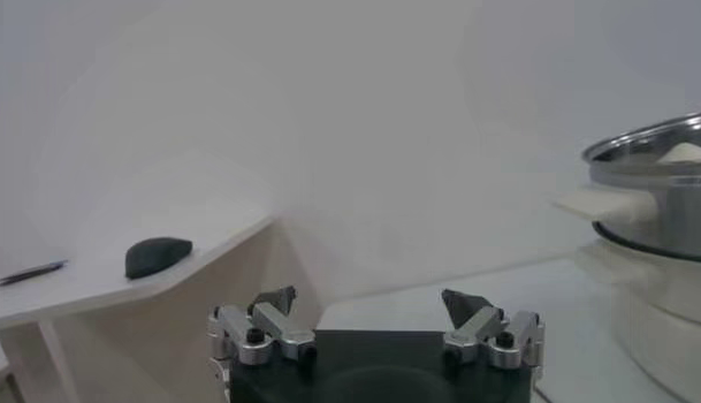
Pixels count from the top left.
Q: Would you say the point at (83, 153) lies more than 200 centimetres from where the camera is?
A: no
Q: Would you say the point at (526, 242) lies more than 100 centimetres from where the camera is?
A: no
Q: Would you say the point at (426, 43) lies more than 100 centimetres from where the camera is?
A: no
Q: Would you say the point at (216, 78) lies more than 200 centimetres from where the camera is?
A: no
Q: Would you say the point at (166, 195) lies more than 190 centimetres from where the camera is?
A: no
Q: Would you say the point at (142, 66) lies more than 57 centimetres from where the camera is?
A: yes
